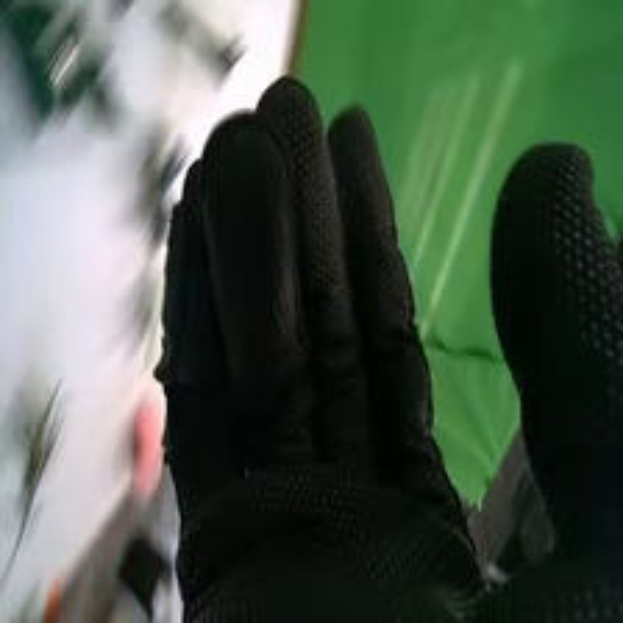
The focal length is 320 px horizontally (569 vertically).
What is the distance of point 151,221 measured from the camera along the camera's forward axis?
0.785 ft

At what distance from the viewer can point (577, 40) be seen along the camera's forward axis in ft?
3.26

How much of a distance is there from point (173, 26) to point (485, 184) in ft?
4.00

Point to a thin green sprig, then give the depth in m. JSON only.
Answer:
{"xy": [40, 451], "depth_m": 0.198}

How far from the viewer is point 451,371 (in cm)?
136.6

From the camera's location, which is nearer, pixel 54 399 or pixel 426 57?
pixel 54 399

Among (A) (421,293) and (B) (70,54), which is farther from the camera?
(A) (421,293)

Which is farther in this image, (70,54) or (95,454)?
(95,454)

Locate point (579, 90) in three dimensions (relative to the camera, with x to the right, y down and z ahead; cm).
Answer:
(88.2, -40.9, 103.6)

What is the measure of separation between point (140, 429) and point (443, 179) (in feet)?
3.85

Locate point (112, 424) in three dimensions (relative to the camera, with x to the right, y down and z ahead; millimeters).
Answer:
(-165, 53, 255)

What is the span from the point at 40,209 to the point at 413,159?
1199 millimetres

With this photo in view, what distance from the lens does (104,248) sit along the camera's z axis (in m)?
0.20

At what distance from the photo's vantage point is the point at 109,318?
0.733ft

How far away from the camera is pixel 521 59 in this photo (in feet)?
3.39

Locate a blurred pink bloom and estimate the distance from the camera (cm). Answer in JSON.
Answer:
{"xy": [146, 446], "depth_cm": 27.7}

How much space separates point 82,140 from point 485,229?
1.32 meters

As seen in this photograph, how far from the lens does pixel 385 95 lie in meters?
1.14

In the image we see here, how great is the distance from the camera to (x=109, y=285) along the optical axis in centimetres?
21.5
